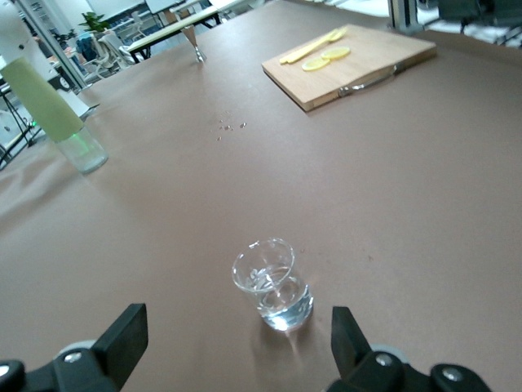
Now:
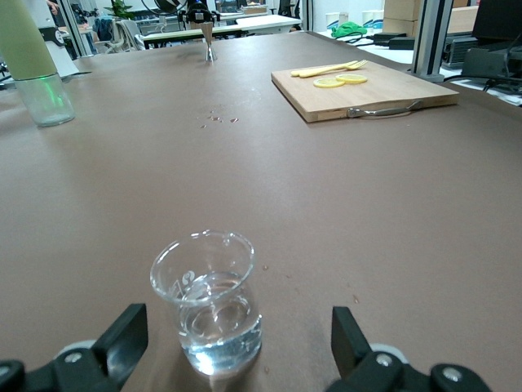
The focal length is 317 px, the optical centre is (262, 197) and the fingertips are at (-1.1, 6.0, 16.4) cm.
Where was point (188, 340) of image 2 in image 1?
[266, 312]
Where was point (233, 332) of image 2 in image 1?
[292, 301]
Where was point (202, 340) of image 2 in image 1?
[274, 310]
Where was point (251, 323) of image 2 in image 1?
[302, 292]
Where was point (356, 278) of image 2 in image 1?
[370, 243]
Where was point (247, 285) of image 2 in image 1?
[294, 269]
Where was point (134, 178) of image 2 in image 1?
[180, 203]
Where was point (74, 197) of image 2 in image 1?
[141, 230]
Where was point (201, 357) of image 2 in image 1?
[275, 320]
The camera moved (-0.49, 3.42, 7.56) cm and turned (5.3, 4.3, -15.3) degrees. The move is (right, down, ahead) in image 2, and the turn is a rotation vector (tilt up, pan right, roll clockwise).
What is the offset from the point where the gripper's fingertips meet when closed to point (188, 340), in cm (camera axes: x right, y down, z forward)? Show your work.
Match in image 1: (266, 312)
Lens distortion: small
Without the rotation = (266, 312) rotated by (-5.3, -4.3, 15.3) degrees = (206, 340)
Parallax in x = 206 - 188 = 18 px
Pixels from centre = 206 - 262 = -56 px
Depth = (focal length × move right - pixels from centre × move ahead) / parallax = (317 × (-0.49) - (-56) × 7.56) / 18 = (-155.33 - (-423.36)) / 18 = 268.03 / 18 = 14.9 cm
Right of the camera = (x - centre x) × depth / focal length = (188 - 262) × 14.9 / 317 = -3.5 cm
Down from the camera = (y - centre y) × depth / focal length = (340 - 197) × 14.9 / 317 = 6.7 cm
From the fingertips = (right, down, depth) - fingertips = (-3.5, 6.7, 14.9) - (-1.1, 6.0, 16.4) = (-2.4, 0.7, -1.5) cm
Between the fingers? maybe
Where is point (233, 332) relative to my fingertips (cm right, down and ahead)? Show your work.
Match in image 1: (292, 301)
Lens distortion: small
Without the rotation = (292, 301) rotated by (-5.3, -4.3, 15.3) degrees = (236, 335)
Parallax in x = 236 - 233 = 3 px, too small to triangulate
Depth by eye ≈ 16.0 cm
Right of the camera = (x - centre x) × depth / focal length = (233 - 262) × 16.0 / 317 = -1.5 cm
Down from the camera = (y - centre y) × depth / focal length = (332 - 197) × 16.0 / 317 = 6.8 cm
From the fingertips = (right, down, depth) - fingertips = (-1.5, 6.8, 16.0) - (-1.1, 6.0, 16.4) = (-0.4, 0.8, -0.4) cm
Between the fingers? yes
